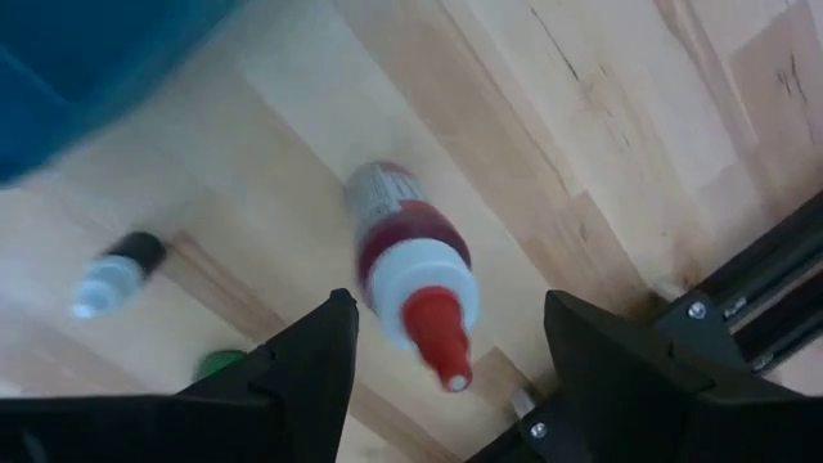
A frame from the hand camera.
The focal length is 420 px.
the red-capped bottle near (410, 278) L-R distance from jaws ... Left 1.1 centimetres
